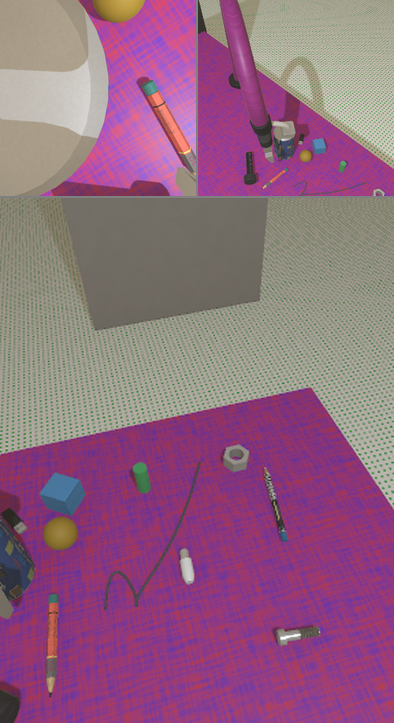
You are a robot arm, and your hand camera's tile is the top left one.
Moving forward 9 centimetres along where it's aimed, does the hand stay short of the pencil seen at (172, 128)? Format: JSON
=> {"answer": false}
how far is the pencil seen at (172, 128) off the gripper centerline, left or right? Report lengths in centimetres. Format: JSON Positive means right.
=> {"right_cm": 6.6}
